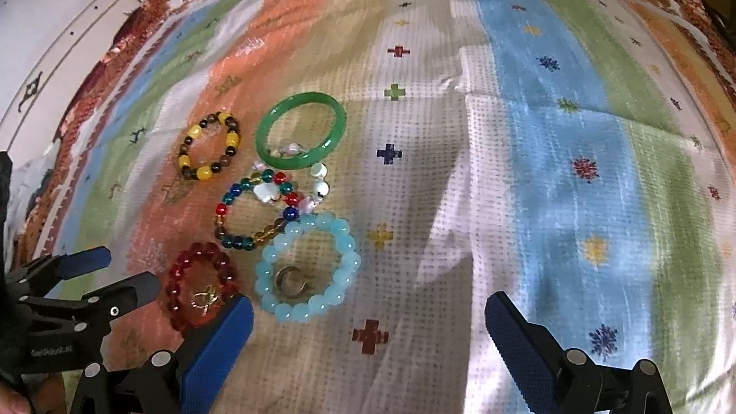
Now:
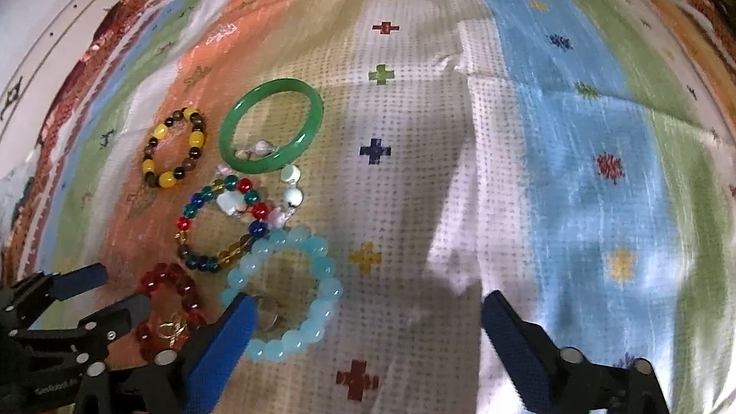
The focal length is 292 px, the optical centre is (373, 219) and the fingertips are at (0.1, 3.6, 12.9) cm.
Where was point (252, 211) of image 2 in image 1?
[286, 199]
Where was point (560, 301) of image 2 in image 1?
[540, 276]
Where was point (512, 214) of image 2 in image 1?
[499, 205]
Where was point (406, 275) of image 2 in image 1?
[412, 249]
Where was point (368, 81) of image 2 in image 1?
[383, 97]
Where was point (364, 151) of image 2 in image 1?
[380, 154]
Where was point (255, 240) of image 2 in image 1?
[287, 223]
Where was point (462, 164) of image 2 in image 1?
[458, 165]
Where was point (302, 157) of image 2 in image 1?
[328, 158]
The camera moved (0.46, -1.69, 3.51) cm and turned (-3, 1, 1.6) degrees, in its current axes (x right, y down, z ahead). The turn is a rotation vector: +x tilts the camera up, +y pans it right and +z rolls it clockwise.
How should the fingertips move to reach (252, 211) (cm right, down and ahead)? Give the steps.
Match in image 1: (286, 199)
Lens distortion: too large to triangulate
Estimated depth ≈ 15.2 cm
Right of the camera ≈ -6.7 cm
Down from the camera ≈ -0.4 cm
Offset = (right, down, depth) − fingertips = (-6.7, -0.4, 15.2) − (0.1, 3.6, 12.9) = (-6.8, -4.0, 2.3) cm
Is that point where the fingertips would close? no
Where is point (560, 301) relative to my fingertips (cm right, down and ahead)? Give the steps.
Match in image 1: (540, 276)
Lens distortion: too large to triangulate
Estimated depth ≈ 11.3 cm
Right of the camera ≈ 8.8 cm
Down from the camera ≈ 3.9 cm
Offset = (right, down, depth) − fingertips = (8.8, 3.9, 11.3) − (0.1, 3.6, 12.9) = (8.7, 0.3, -1.6) cm
Is that point where the fingertips would close? no
